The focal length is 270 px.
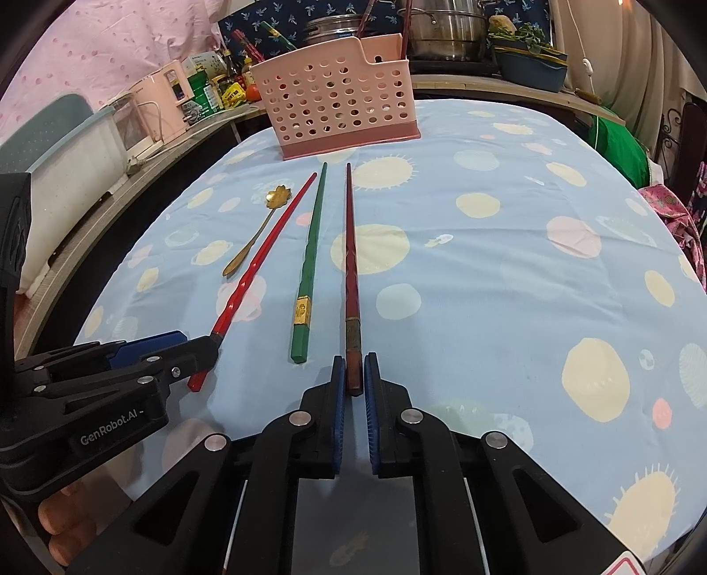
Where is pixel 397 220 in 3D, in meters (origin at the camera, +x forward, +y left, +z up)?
(0.195, -0.030, 0.056)

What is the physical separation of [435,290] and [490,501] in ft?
0.383

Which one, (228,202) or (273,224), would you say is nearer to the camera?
(273,224)

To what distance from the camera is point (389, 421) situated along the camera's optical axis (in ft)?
0.244

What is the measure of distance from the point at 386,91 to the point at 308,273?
24.5 cm

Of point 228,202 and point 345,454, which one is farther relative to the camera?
point 228,202

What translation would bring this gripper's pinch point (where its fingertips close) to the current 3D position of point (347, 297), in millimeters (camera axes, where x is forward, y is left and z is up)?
(26, 6, 36)

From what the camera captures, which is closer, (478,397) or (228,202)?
(478,397)

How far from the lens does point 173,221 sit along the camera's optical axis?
0.305 metres

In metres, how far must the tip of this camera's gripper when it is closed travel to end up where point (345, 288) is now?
0.054

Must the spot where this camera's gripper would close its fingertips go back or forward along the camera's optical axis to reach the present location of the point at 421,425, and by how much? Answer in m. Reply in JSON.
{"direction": "back", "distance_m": 0.060}

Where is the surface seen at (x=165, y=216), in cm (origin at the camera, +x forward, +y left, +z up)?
(33.2, 29.0, 12.3)

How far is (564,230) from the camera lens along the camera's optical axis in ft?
0.505

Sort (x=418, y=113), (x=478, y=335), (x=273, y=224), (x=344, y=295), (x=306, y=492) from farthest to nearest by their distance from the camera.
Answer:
(x=418, y=113)
(x=273, y=224)
(x=344, y=295)
(x=478, y=335)
(x=306, y=492)

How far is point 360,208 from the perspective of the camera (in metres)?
0.214

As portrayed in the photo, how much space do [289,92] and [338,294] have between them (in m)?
0.269

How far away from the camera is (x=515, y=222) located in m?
0.169

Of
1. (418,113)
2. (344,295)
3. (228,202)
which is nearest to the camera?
(344,295)

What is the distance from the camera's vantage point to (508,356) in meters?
0.115

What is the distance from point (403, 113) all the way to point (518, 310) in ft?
0.898

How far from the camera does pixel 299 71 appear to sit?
0.231 metres

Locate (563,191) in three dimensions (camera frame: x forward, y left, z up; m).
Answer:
(0.182, -0.189, 0.096)

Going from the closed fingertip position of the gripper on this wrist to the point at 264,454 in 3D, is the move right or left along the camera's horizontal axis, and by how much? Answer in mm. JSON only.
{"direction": "left", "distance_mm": 24}

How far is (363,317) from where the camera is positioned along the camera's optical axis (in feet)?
0.486

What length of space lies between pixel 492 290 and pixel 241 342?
15.0 centimetres

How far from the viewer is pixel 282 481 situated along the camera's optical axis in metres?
0.050

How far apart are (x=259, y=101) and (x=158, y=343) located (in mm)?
930
